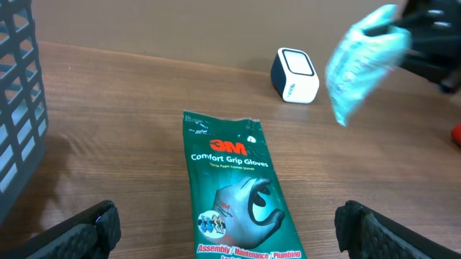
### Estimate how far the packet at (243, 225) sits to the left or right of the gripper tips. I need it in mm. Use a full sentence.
The TCP must translate sideways to align with the packet at (243, 225), by 14 millimetres right.

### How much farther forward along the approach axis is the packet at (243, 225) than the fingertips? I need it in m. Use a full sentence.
Moving straight along its axis, the tool tip reaches the level of the packet at (243, 225) after 0.108 metres.

